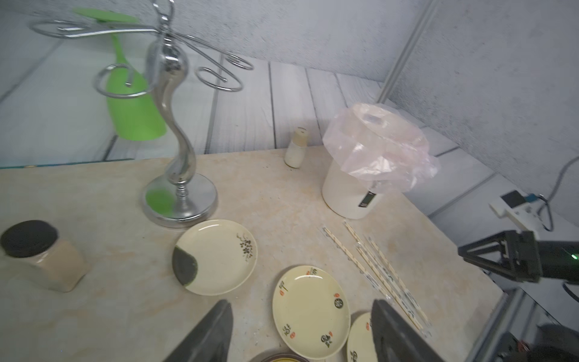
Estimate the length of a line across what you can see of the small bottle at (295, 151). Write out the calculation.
Physical size ≈ 11.9 cm
Edge pixels: (290, 166), (304, 128)
Size in pixels = √((304 − 290)² + (166 − 128)²) = 40 px
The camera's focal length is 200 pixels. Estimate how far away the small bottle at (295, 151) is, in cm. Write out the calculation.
Depth = focal length × physical size / size in pixels = 200 × 11.9 / 40 = 59.5 cm
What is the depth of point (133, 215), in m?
0.40
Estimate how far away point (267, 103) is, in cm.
60.2
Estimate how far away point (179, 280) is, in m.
0.34
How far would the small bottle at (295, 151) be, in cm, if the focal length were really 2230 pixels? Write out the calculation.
Depth = focal length × physical size / size in pixels = 2230 × 11.9 / 40 = 663.4 cm
